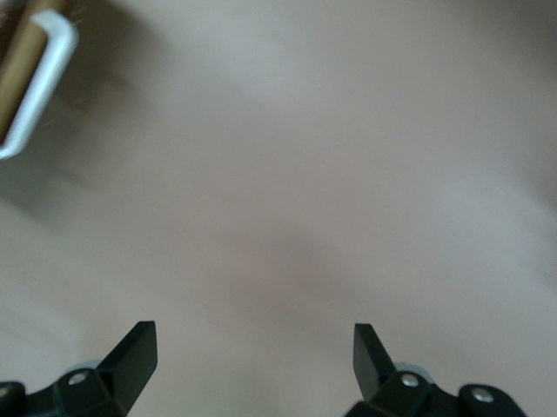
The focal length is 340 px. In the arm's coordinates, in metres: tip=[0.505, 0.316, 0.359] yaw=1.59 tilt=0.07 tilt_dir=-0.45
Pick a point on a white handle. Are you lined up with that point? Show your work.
White handle: at (61, 32)
Where the gripper would land: (278, 206)
Offset right in the picture ≈ -0.213 m
Offset up in the picture ≈ 0.209 m
Picture right, in the arm's axes = (cos(yaw), sin(yaw)) = (cos(1.59), sin(1.59)) = (-0.019, 1.000)
Picture up, in the arm's axes = (-sin(yaw), cos(yaw)) = (-1.000, -0.019)
Move = offset right × picture right + offset up × picture up = -0.213 × (-0.019, 1.000) + 0.209 × (-1.000, -0.019) = (-0.205, -0.217) m
New position = tip + move = (0.505, 0.316) + (-0.205, -0.217) = (0.300, 0.099) m
Length of the move = √((-0.205)² + (-0.217)²) = 0.299 m
Lined up (within 0.02 m)? 0.299 ≥ 0.02, so no
